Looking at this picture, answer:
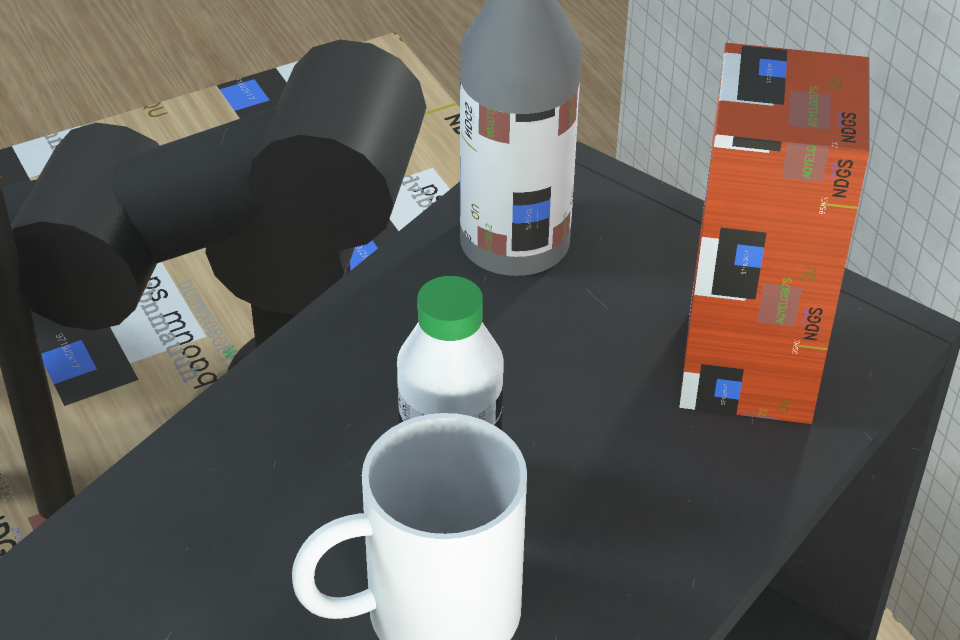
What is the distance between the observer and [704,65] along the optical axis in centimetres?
175.2

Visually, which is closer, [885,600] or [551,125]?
[551,125]

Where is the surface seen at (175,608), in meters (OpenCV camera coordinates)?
(-0.147, 0.139, 0.837)

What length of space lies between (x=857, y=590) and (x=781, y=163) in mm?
435

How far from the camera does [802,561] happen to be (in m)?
1.166

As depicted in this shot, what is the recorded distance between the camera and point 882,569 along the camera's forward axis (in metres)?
1.119

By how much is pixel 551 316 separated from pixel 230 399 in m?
0.187

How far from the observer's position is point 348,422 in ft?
3.034

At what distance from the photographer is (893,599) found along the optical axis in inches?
69.47

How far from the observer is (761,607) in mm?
1192

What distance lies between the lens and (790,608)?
1192 mm

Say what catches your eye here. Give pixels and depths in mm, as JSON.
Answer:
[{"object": "box", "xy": [775, 229], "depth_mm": 837}]

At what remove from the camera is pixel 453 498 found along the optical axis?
835 millimetres

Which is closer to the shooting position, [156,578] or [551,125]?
[156,578]

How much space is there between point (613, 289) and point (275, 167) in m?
0.249

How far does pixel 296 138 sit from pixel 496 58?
0.725 feet

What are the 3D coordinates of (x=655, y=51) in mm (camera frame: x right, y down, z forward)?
(185, -283, 1833)

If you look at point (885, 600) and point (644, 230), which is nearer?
point (644, 230)
